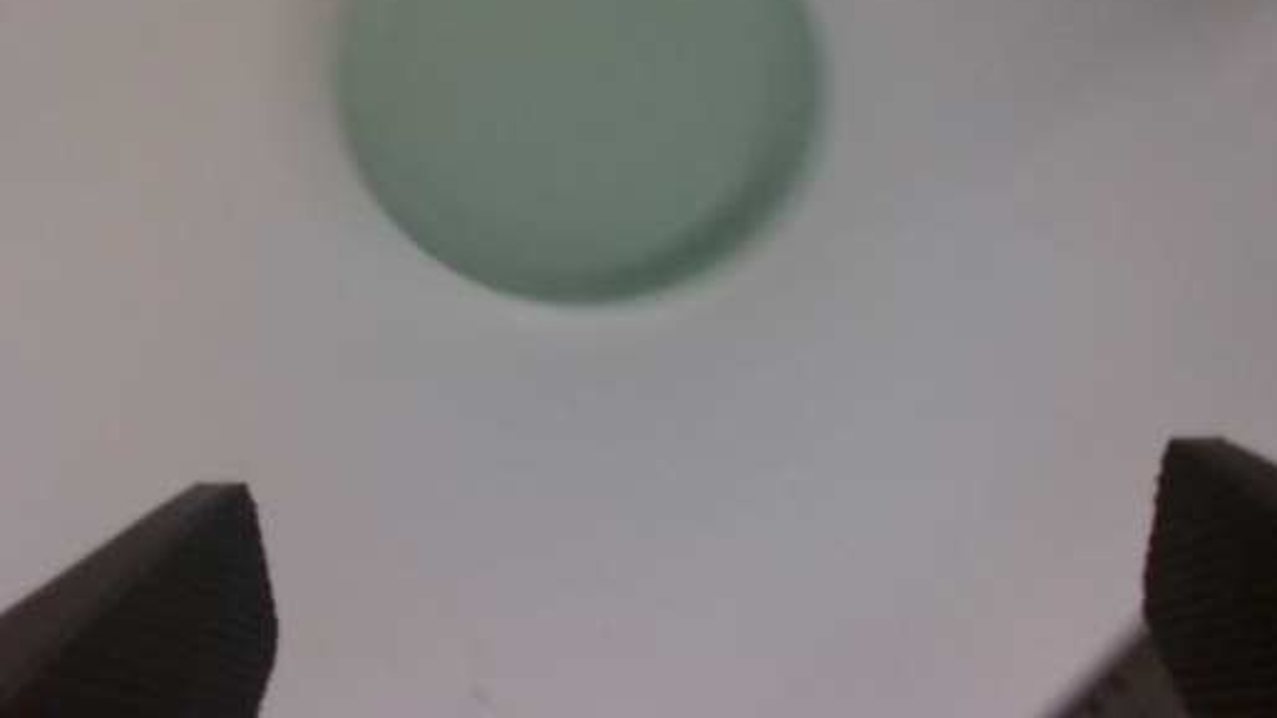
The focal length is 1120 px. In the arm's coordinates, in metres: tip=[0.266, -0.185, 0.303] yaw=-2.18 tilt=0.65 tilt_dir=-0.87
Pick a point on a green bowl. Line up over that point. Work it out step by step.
Green bowl: at (582, 73)
Where the gripper would land: (527, 558)
Error right in the image: about 0.023 m
Error up in the image: about 0.187 m
Image right, in the arm's axes = (cos(yaw), sin(yaw)) = (cos(-2.18), sin(-2.18)) = (-0.572, -0.820)
Image up, in the arm's axes = (-sin(yaw), cos(yaw)) = (0.820, -0.572)
Move = error right * image right + error up * image up = 0.023 * (-0.572, -0.820) + 0.187 * (0.820, -0.572) = (0.140, -0.126) m
Target = tip + move = (0.266, -0.185) + (0.140, -0.126) = (0.406, -0.311) m
Distance to move = sqrt(0.140^2 + (-0.126)^2) = 0.188 m
Lined up before the move (within 0.02 m)? 0.188 >= 0.02, so no
